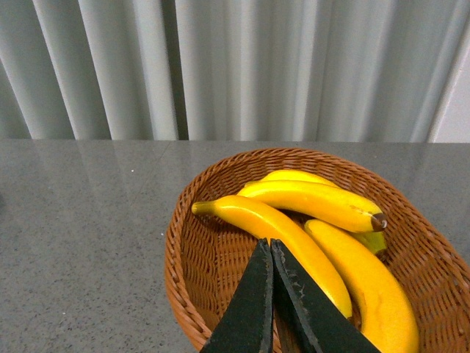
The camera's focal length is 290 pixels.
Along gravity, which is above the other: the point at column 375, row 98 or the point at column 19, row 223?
The point at column 375, row 98 is higher.

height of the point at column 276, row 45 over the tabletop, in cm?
Its height is 18.6 cm.

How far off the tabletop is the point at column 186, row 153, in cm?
Its height is 0.0 cm.

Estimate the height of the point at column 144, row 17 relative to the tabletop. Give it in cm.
It's 23.6 cm up.

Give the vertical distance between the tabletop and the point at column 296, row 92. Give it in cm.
Its height is 9.6 cm.

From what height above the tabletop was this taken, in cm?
The camera is at 24.9 cm.

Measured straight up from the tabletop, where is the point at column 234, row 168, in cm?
Its height is 5.6 cm.

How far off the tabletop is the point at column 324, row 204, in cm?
Its height is 6.6 cm.

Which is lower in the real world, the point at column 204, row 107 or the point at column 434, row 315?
It's the point at column 434, row 315.

